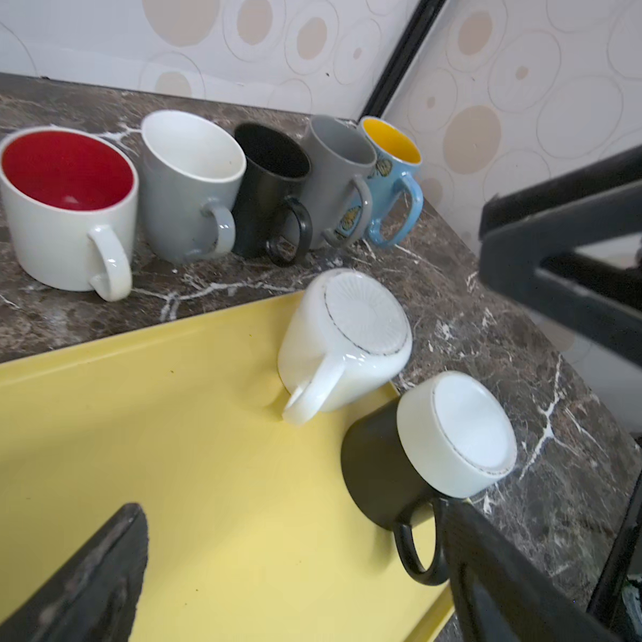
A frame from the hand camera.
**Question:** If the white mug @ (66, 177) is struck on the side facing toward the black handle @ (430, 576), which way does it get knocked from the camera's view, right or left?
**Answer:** left

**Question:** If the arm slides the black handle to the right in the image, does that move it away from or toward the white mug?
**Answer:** away from

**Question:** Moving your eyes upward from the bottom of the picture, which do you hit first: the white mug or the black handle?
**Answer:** the black handle

